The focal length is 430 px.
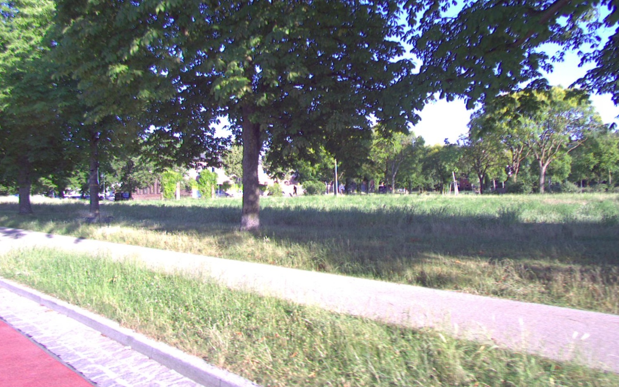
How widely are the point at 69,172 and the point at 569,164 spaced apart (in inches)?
1996

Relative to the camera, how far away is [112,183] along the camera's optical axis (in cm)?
6677

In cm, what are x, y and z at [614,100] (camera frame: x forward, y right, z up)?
(1211, 876, 259)

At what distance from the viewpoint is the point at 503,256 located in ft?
23.2

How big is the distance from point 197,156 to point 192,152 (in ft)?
0.72

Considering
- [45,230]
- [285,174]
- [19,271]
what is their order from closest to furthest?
[19,271] < [285,174] < [45,230]

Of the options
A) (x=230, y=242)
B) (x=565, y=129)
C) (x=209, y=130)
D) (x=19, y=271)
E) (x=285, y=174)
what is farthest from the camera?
(x=565, y=129)

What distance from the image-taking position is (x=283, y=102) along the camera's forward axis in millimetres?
12509

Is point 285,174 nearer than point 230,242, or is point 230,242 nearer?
point 230,242

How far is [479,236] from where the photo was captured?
10.2 metres

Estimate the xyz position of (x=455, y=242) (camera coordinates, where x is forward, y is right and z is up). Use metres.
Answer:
(8.69, 2.97, -0.97)

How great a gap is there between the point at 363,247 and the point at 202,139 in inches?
331

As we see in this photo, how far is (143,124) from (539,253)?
11509mm

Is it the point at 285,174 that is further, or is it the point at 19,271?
the point at 285,174

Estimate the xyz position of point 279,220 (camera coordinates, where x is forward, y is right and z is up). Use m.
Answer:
(16.68, -1.17, -1.03)

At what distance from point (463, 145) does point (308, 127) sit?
35.8 m

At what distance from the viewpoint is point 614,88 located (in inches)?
440

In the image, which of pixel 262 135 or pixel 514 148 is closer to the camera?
pixel 262 135

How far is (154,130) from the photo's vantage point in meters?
14.6

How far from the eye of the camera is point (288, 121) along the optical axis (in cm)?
1325

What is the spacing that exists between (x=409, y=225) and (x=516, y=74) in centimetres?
719

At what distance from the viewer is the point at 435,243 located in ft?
29.1

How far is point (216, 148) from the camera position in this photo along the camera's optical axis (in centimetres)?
1557
